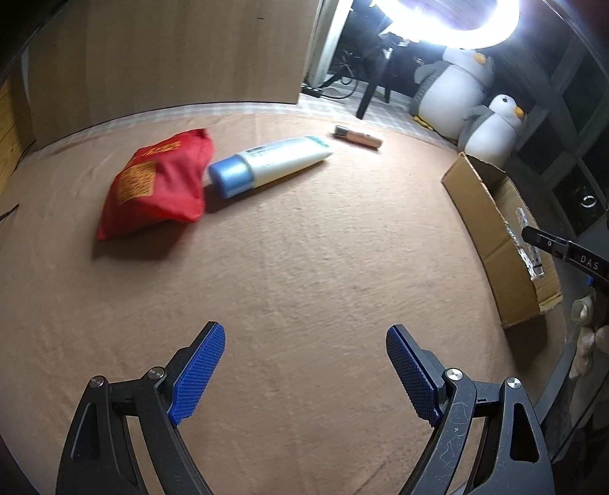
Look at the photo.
> camera distance: pixel (316,406) less than pixel (177,117)? True or false?
True.
> Checking: how far is pixel (265,96) from my camera right now? A rough figure will do. Spell it out.
Thirty-two centimetres.
> Tell me the distance between pixel (316,406) and pixel (190,398). A rough figure will do. Spell it out.
Eleven centimetres.
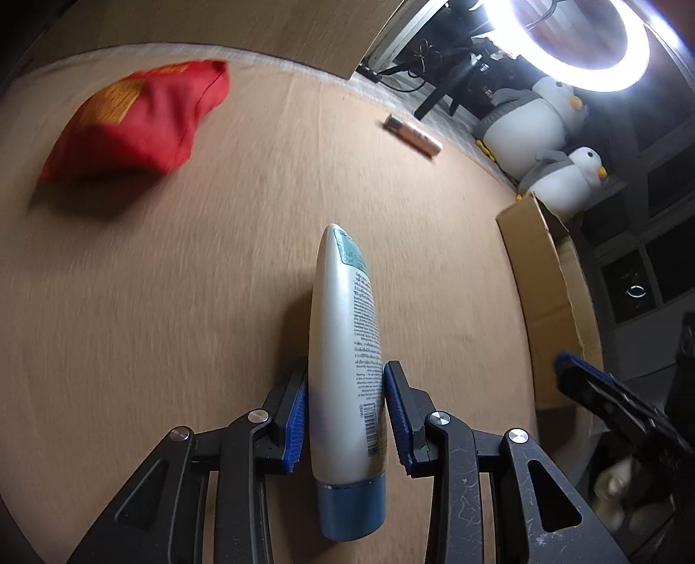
> camera distance: pixel (228,267) less than pixel (531,402)? True or false?
True.
> Checking: how far is pixel (418,82) from my camera right now? A rough figure will do. Spell it out.
Thirty-nine centimetres.
> Tell me the distance between pixel (418,82) and pixel (391,339). A rough figure will do. Spell it out.
Fifty-one centimetres.
